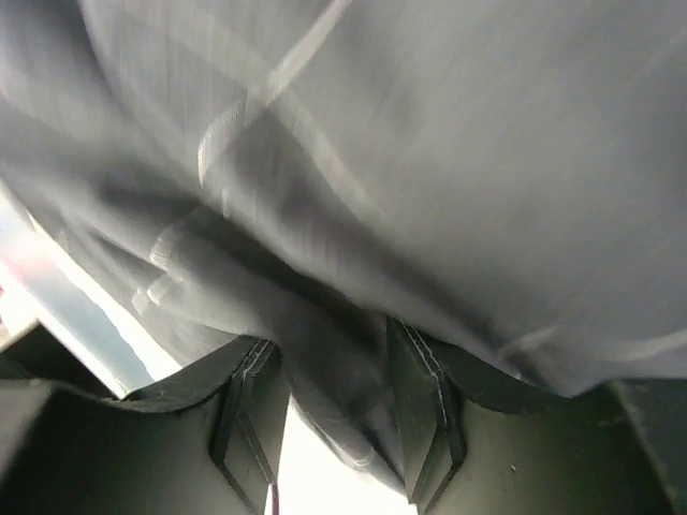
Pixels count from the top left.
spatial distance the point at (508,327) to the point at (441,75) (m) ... 0.066
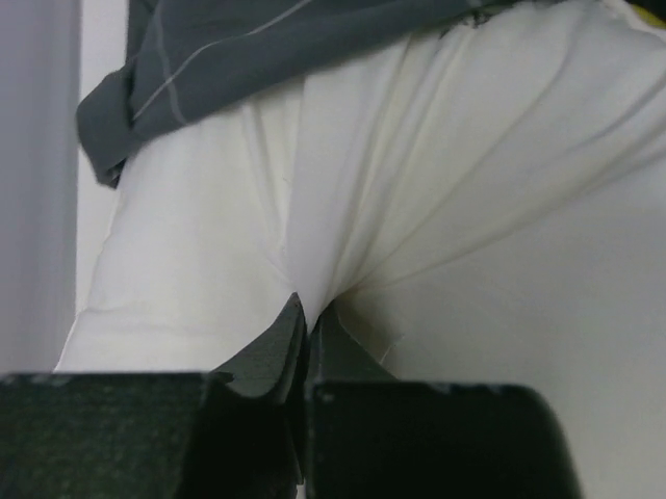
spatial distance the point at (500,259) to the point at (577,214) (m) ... 0.040
